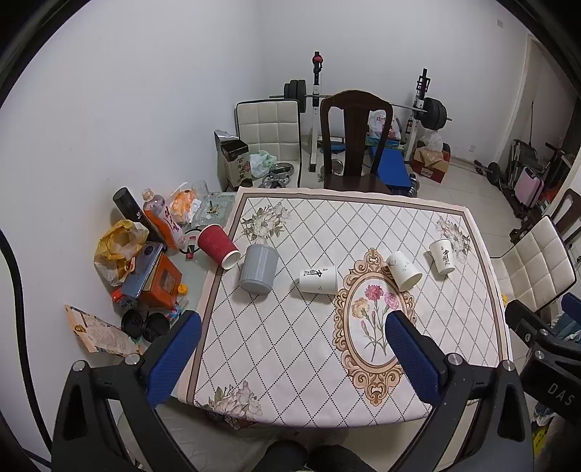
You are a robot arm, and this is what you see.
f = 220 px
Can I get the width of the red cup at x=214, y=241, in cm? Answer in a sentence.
Measured across, the red cup at x=214, y=241 comes to 7 cm.

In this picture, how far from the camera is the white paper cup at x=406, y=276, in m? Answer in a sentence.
The z-distance from the camera to the white paper cup at x=406, y=276 is 0.48 m.

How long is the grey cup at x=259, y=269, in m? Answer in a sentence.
The longest visible dimension of the grey cup at x=259, y=269 is 0.12 m.

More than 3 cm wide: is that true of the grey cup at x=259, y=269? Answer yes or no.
yes

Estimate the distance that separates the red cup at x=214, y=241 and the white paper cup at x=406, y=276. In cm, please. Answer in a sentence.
A straight line from the red cup at x=214, y=241 to the white paper cup at x=406, y=276 would be 49 cm long.

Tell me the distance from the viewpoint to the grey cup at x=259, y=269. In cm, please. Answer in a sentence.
From where the picture was taken, the grey cup at x=259, y=269 is about 50 cm away.

